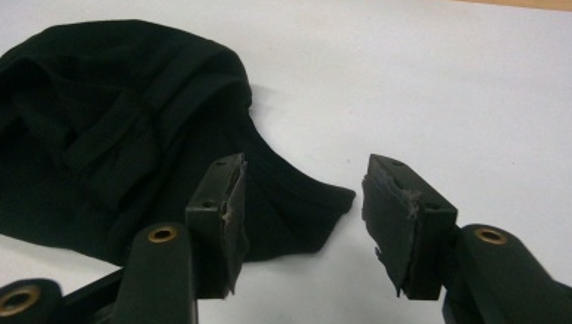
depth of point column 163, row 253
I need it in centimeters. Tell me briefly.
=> Depth: 6.3 cm.
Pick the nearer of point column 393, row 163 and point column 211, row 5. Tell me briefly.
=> Point column 393, row 163 is nearer the lens.
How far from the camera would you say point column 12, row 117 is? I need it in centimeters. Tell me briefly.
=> The camera is 19.7 cm from point column 12, row 117.
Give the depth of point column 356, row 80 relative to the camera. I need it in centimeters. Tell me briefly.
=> Its depth is about 25.7 cm.
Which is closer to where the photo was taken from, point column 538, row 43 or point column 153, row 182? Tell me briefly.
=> Point column 153, row 182 is closest.
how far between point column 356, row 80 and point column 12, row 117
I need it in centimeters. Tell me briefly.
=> 24.0 cm or so.
